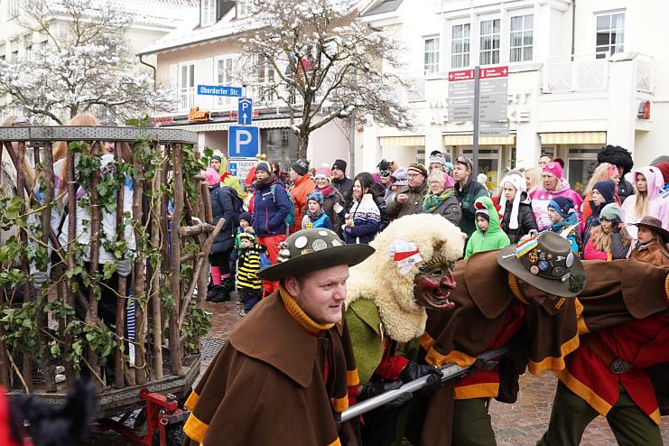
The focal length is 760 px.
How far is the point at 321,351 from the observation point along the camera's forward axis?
3.07 m

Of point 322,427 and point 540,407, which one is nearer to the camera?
point 322,427

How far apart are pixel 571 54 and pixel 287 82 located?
25.8ft

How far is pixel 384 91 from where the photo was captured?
19353mm

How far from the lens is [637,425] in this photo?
4.10m

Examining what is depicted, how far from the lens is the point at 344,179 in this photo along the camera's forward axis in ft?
39.0

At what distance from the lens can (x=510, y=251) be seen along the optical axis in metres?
3.94

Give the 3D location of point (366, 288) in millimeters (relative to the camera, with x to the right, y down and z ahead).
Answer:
(150, 310, 3586)

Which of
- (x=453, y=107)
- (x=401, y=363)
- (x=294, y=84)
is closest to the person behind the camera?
(x=401, y=363)

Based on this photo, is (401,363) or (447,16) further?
(447,16)

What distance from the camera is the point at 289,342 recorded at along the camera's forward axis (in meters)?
2.85

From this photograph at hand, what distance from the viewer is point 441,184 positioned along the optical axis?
8.51 metres

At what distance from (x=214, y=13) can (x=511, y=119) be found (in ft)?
56.6

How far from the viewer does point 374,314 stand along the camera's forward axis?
351cm

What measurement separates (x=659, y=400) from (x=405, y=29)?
21.3 m

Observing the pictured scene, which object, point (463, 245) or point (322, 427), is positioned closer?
point (322, 427)

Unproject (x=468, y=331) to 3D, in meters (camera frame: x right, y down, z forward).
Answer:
(0.68, 0.56, 3.87)

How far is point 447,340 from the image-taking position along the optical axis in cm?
383

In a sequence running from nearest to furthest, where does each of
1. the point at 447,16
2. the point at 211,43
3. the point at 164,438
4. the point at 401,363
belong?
the point at 401,363 < the point at 164,438 < the point at 447,16 < the point at 211,43

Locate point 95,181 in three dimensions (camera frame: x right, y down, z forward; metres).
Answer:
(-1.46, -0.26, 4.65)

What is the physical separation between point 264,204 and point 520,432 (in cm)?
542

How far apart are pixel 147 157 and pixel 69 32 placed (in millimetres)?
26974

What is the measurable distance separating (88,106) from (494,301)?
960 inches
